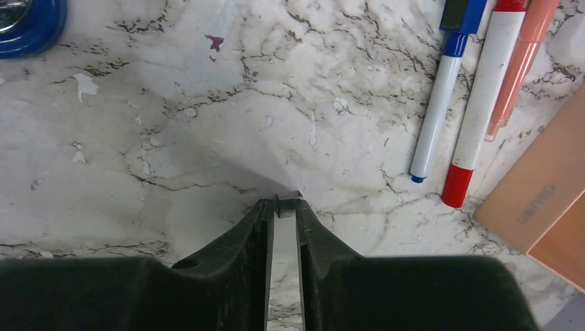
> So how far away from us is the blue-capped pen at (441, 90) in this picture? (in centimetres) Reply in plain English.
From the viewpoint of this photo, the blue-capped pen at (441, 90) is 14.8 centimetres away.
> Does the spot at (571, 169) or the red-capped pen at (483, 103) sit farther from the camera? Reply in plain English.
Of the spot at (571, 169) and the red-capped pen at (483, 103), the more remote from the camera is the spot at (571, 169).
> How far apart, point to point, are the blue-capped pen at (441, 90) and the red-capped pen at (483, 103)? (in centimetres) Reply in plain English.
The actual distance between the blue-capped pen at (441, 90) and the red-capped pen at (483, 103) is close to 3.2 centimetres.
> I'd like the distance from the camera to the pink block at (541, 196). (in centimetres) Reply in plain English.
The estimated depth of the pink block at (541, 196) from the camera is 19.6 centimetres.
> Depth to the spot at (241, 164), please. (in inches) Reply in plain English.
The range from the camera to the spot at (241, 164) is 5.4 inches.
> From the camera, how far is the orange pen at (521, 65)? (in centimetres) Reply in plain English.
The orange pen at (521, 65) sits 15.9 centimetres from the camera.
